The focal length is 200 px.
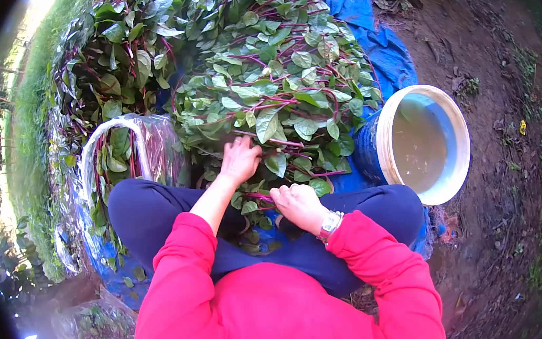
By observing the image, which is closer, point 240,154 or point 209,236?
point 209,236

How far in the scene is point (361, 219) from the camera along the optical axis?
312 mm

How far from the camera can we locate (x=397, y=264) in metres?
0.245

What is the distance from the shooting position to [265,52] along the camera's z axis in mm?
540

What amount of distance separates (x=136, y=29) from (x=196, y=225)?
1.781 feet

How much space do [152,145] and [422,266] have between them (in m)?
0.617

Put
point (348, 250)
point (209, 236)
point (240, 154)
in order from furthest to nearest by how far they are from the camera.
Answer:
point (240, 154) → point (209, 236) → point (348, 250)

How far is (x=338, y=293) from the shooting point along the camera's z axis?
1.144 ft

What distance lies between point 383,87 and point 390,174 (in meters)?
0.469

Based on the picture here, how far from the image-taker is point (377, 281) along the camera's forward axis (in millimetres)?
268

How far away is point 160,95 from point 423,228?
1205 millimetres

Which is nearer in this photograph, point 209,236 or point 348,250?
point 348,250

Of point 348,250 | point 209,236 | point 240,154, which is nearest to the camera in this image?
point 348,250

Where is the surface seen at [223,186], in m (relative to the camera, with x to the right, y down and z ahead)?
(-0.099, 0.034, 0.411)

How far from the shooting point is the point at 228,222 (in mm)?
643

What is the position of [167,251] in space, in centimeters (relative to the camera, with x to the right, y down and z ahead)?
(-16.0, 12.4, 26.1)

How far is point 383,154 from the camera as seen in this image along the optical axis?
39.1 centimetres

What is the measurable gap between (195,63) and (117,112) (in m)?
0.328

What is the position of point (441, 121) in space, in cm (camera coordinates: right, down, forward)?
(51.8, -15.1, 43.9)

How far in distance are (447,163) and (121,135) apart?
92.6cm

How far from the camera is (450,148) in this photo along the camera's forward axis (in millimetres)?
425

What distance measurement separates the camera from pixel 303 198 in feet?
1.234

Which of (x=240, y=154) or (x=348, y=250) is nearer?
(x=348, y=250)
